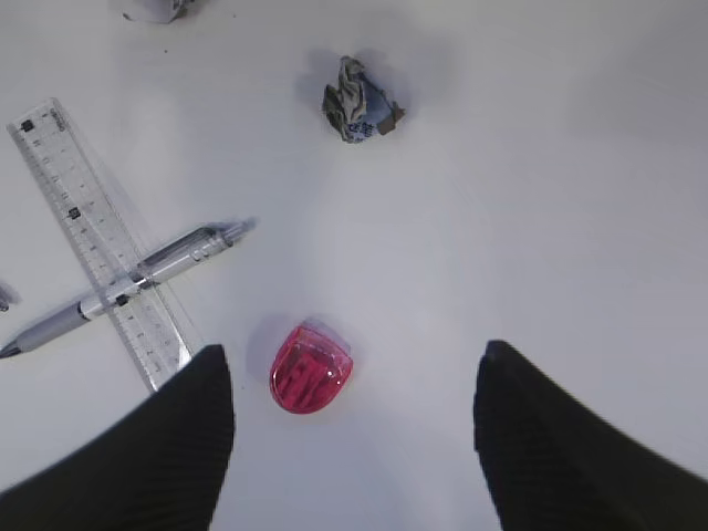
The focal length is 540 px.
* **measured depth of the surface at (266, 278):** 287 mm
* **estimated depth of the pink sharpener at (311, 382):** 279 mm
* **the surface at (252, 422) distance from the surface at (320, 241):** 107 mm
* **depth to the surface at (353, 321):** 289 mm
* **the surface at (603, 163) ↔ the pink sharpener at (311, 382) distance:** 185 mm
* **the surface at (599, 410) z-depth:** 294 mm
